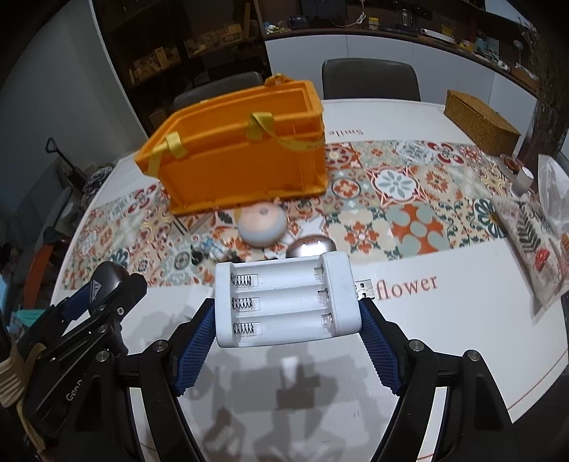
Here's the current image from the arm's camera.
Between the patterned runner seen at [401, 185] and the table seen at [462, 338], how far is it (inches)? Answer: 10.6 in or so.
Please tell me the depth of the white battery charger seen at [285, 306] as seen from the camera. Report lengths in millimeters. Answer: Around 111 mm.
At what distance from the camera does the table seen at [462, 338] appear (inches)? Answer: Estimated at 7.6 in.
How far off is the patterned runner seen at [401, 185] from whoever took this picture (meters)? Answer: 0.341 m from the camera.
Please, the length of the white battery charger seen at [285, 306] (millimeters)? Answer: I make the white battery charger seen at [285, 306] about 72 mm.
